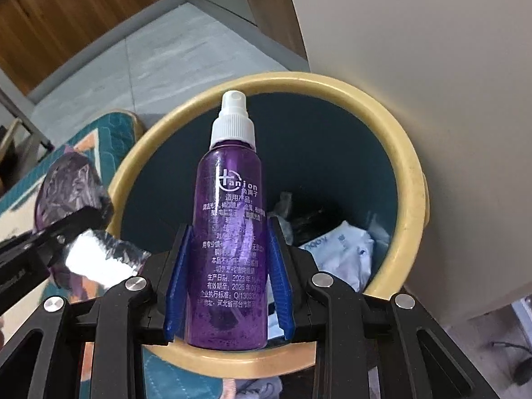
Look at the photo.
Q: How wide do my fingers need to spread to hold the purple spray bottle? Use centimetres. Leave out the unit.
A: 3.0
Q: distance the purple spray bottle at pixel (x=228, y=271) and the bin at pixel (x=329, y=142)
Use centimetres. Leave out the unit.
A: 20.2
